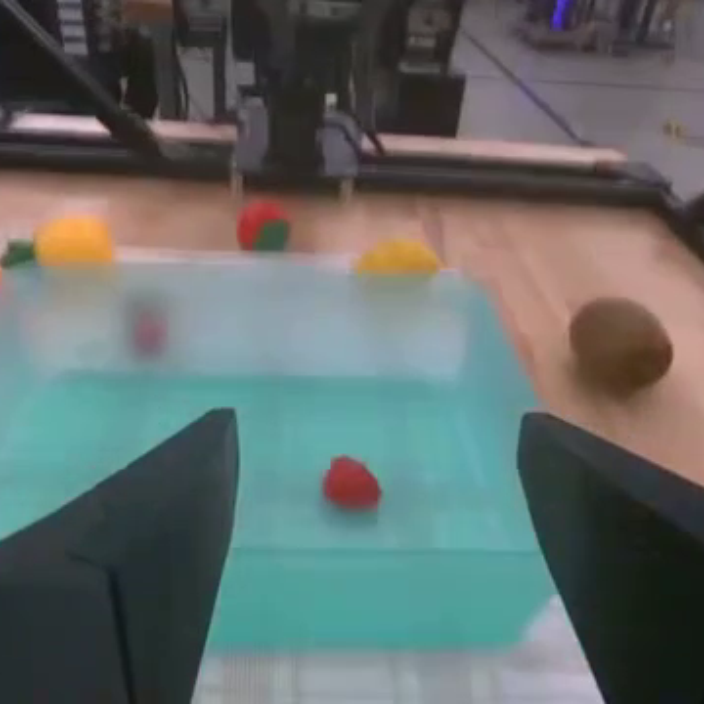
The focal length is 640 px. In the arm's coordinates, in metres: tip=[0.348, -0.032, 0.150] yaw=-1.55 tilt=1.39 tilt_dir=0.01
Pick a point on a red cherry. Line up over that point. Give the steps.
Red cherry: pixel (351, 487)
Going straight down, the gripper lands: below the image
Gap right in the image ≈ 0.015 m
Gap up in the image ≈ 0.132 m
Image right, in the arm's axes = (cos(yaw), sin(yaw)) = (cos(-1.55), sin(-1.55)) = (0.021, -1.000)
Image up, in the arm's axes = (-sin(yaw), cos(yaw)) = (1.000, 0.021)
Move = gap right × image right + gap up × image up = 0.015 × (0.021, -1.000) + 0.132 × (1.000, 0.021) = (0.132, -0.012) m
Target = tip + move = (0.348, -0.032) + (0.132, -0.012) = (0.480, -0.044) m
Length of the move = √(0.132² + (-0.012)²) = 0.133 m
Lined up before the move (within 0.02 m)? 0.133 ≥ 0.02, so no
